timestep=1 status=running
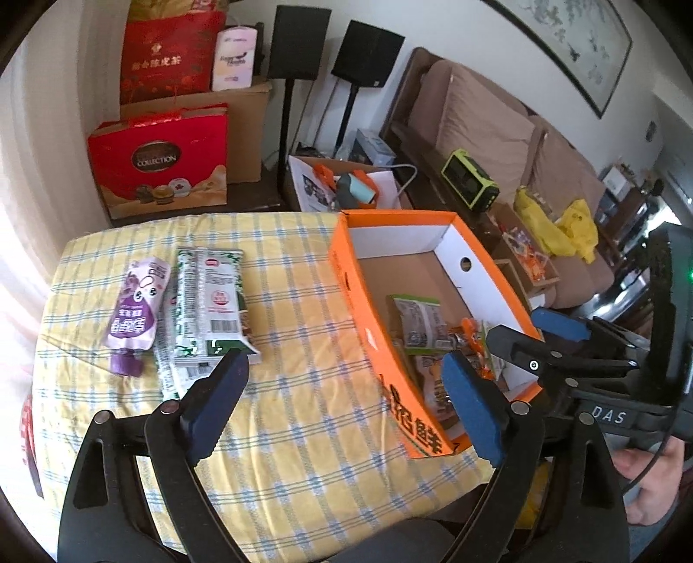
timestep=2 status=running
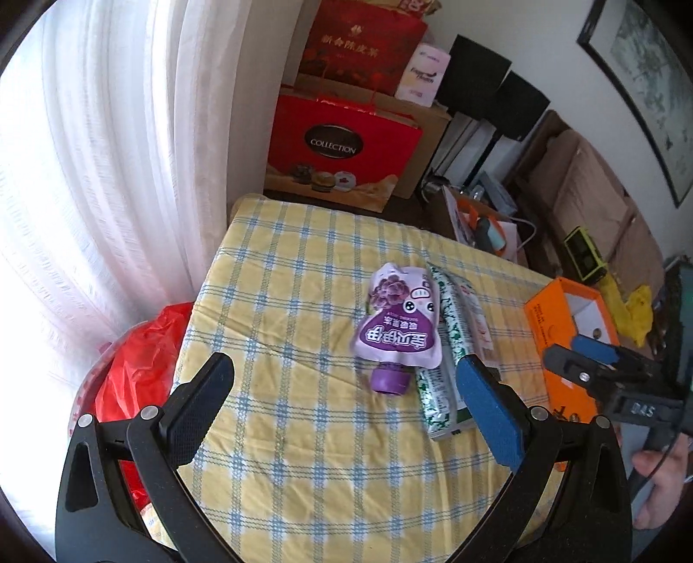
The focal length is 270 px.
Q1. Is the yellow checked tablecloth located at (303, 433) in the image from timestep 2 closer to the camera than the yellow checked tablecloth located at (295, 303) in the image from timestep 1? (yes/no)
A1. Yes

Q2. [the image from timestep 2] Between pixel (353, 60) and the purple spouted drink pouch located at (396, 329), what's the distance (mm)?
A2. 537 mm

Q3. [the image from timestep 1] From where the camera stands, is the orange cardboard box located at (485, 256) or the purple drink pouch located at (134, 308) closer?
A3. The purple drink pouch

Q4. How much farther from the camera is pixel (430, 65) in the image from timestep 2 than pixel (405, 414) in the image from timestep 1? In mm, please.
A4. 247 mm

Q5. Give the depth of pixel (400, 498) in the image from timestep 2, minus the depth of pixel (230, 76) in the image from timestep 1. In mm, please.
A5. -295 mm

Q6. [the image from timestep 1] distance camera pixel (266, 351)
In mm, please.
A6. 237 mm

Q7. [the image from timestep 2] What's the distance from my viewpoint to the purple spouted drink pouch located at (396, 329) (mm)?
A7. 220 mm

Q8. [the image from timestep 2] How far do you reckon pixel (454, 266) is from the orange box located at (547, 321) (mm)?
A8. 152 mm

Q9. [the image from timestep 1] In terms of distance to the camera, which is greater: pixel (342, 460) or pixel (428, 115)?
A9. Pixel (428, 115)

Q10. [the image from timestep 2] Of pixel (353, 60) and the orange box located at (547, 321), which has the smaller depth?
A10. The orange box located at (547, 321)

